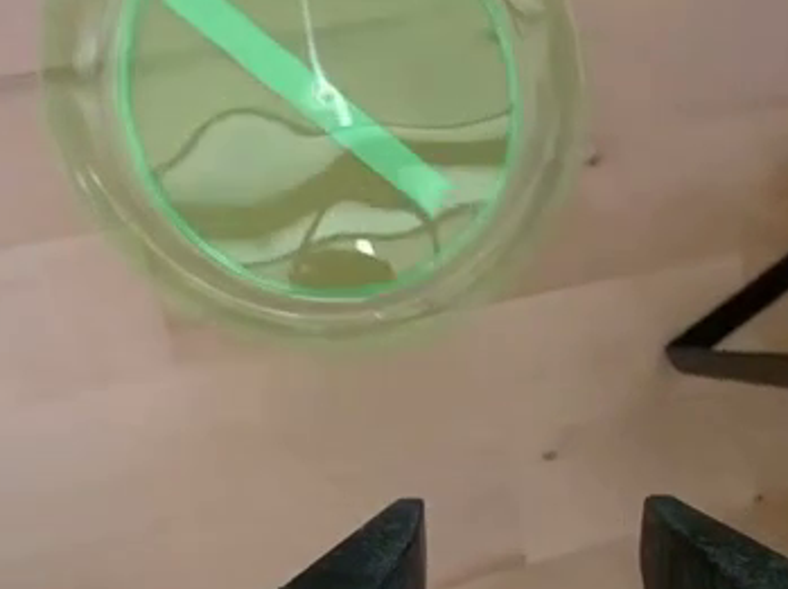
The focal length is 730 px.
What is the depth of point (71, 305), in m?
0.225
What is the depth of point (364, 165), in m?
0.233
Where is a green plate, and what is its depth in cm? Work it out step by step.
Pixel: (312, 147)
Edges: (68, 164), (572, 164)
Size in the image = 572 − 68 = 504 px
Actual size ≈ 15.7 cm
Depth = focal length × actual size / size in the image = 730 × 15.7 / 504 = 22.7 cm
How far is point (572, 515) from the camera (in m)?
0.265
